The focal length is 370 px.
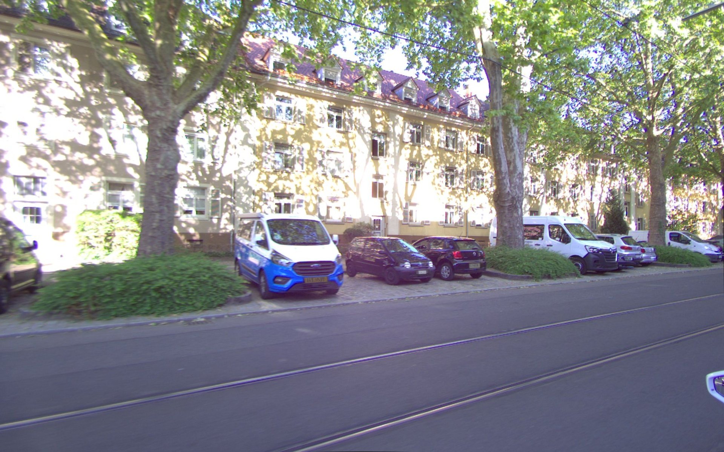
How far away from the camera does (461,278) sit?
40.1 feet

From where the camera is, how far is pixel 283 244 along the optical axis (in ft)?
28.5

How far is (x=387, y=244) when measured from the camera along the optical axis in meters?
13.2

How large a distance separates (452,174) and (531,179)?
10082 mm

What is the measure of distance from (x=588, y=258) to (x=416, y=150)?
15665 millimetres

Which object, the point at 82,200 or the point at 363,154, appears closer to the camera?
the point at 82,200

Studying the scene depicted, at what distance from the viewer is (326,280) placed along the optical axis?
8.58 metres

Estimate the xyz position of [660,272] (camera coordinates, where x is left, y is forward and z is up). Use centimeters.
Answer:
(-1220, 1532, -175)

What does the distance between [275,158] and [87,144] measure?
9.30 meters

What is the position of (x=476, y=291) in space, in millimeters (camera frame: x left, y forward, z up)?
(-3094, 10285, -1670)

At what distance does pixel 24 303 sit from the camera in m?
6.78

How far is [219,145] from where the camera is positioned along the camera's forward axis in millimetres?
20572

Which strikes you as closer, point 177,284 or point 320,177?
point 177,284

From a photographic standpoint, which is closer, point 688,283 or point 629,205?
point 688,283

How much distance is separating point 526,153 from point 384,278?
91.9ft

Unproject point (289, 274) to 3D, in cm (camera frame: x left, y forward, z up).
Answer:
(167, 830, -97)

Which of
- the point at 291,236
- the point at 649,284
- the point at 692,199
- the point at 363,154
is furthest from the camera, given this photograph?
the point at 692,199

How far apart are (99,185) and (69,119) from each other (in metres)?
3.11

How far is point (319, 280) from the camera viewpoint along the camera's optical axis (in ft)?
28.1

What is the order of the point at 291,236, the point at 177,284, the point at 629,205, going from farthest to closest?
the point at 629,205 → the point at 291,236 → the point at 177,284

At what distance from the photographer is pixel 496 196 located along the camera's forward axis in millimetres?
14832

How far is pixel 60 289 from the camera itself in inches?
263

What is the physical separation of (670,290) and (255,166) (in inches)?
770
